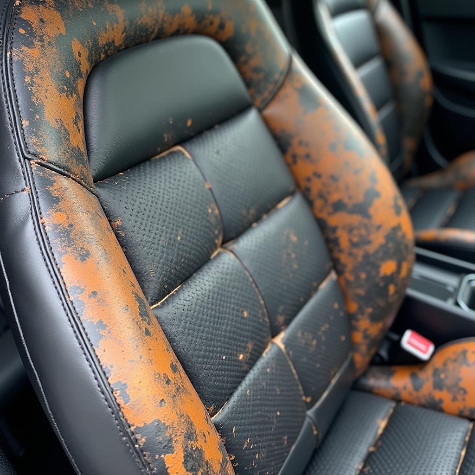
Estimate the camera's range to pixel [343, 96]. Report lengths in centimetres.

Estimated at 128.9 cm.

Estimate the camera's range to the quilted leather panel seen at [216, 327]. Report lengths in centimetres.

Estimated at 76.5 cm.

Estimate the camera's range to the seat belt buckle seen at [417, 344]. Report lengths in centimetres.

Estimated at 100.9 cm.

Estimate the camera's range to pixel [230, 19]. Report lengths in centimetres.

Estimated at 86.7 cm.

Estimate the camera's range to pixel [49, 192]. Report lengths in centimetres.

Estimated at 64.6 cm.

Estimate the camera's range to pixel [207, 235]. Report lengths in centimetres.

Estimated at 79.8 cm.

